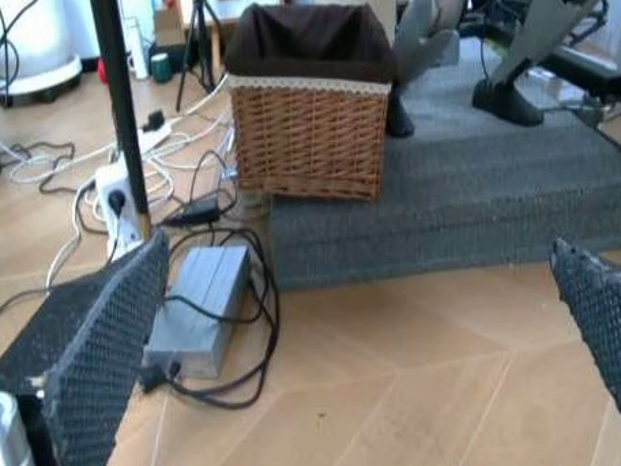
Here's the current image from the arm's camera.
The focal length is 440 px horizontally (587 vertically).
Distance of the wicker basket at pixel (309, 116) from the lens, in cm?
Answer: 84.3 cm or so.
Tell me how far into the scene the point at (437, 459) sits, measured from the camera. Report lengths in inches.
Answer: Maybe 24.6 in.
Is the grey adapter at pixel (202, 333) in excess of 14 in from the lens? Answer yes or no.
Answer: Yes.
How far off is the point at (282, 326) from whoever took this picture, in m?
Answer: It's 0.850 m away.
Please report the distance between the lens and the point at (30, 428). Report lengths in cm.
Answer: I'd say 6.8 cm.
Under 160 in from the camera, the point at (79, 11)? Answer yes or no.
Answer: Yes.
